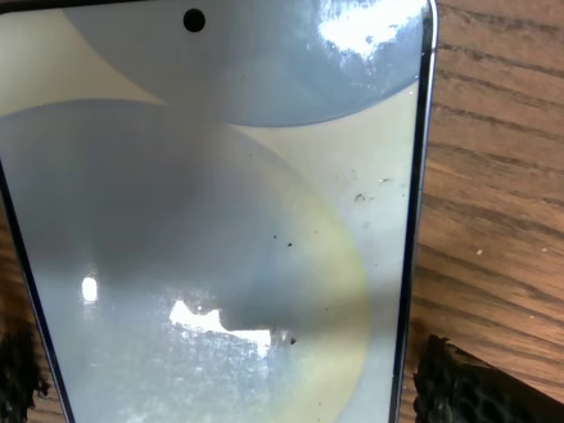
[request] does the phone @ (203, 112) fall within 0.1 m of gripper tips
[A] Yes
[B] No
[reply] A
